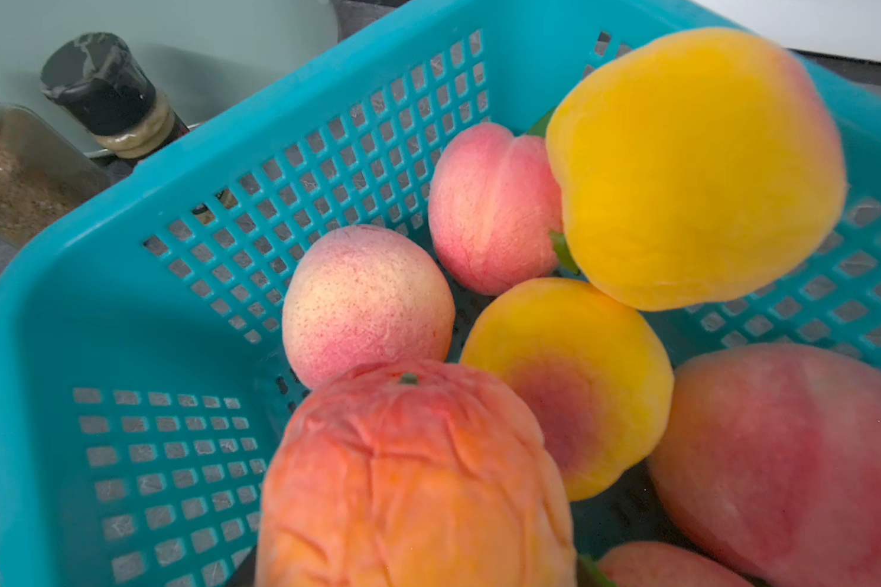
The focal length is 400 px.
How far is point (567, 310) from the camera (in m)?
0.132
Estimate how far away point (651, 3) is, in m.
0.150
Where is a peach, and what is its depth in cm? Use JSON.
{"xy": [369, 302], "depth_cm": 14.6}
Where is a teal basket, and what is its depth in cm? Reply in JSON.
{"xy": [143, 393], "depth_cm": 15.0}
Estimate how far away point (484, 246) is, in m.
0.169
